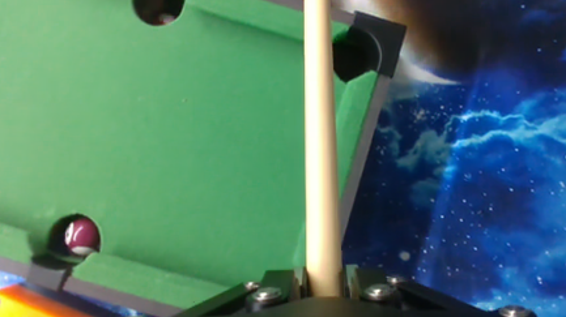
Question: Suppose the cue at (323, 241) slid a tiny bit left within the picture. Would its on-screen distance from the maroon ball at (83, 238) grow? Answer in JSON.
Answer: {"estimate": "no"}

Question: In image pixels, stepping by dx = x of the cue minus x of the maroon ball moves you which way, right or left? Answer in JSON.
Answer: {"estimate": "right"}

